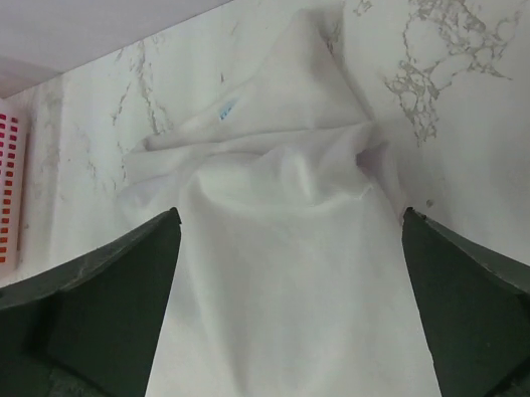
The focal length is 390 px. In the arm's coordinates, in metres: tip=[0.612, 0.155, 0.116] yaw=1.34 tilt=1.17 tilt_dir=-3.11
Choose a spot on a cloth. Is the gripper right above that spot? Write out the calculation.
Cloth: pixel (292, 312)
Where the gripper would land: (375, 233)
Offset right in the picture ≈ -0.047 m
Offset up in the picture ≈ -0.043 m
Picture right, in the arm's axes = (cos(yaw), sin(yaw)) = (cos(1.34), sin(1.34)) = (0.229, 0.973)
Picture up, in the arm's axes = (-sin(yaw), cos(yaw)) = (-0.973, 0.229)
Move = offset right * picture right + offset up * picture up = -0.047 * (0.229, 0.973) + (-0.043) * (-0.973, 0.229) = (0.031, -0.056) m
New position = tip + move = (0.612, 0.155) + (0.031, -0.056) = (0.643, 0.099) m
Length of the move = sqrt(0.031^2 + (-0.056)^2) = 0.064 m
Lined up (within 0.02 m)? 0.064 >= 0.02, so no
